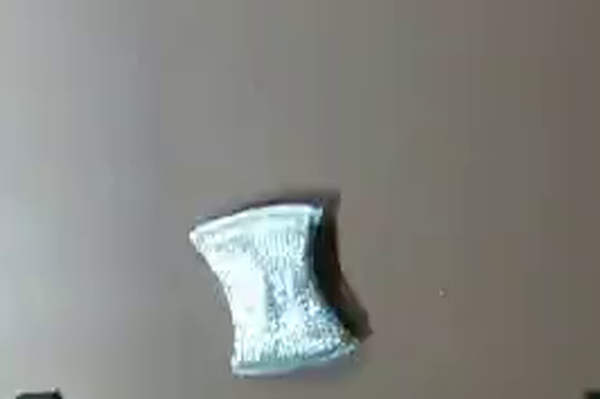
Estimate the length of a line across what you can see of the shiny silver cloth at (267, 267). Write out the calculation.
Real span: about 12.0 cm
Endpoints: (252, 208), (294, 370)
Apparent span = sqrt((294 - 252)^2 + (370 - 208)^2) = 167 px
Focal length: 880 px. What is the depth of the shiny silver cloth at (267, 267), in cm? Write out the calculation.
Depth = focal length * real span / apparent span = 880 * 12.0 / 167 = 63.2 cm
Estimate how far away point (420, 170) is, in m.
0.620
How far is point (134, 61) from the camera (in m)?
0.616
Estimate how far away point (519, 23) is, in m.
0.608
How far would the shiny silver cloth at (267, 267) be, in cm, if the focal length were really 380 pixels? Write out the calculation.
Depth = focal length * real span / apparent span = 380 * 12.0 / 167 = 27.3 cm
